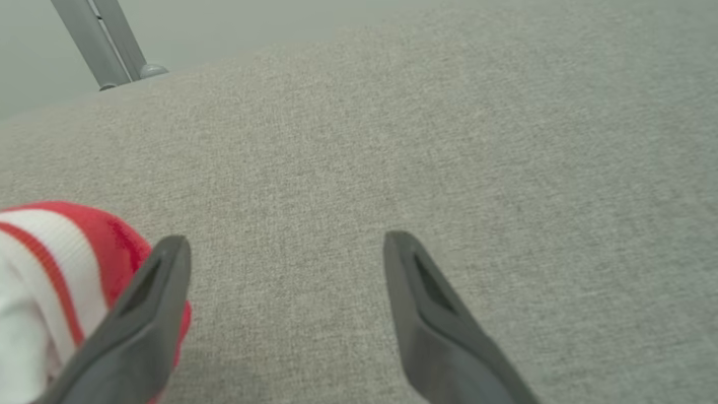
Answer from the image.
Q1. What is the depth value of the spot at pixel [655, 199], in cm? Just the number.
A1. 18.5

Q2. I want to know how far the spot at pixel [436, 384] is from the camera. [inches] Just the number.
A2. 3.3

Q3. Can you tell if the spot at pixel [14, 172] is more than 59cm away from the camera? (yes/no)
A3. No.

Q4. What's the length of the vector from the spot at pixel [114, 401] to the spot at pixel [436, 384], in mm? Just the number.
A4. 50

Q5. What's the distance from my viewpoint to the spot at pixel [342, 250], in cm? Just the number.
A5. 18.2

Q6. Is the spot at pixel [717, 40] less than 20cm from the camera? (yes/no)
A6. No.

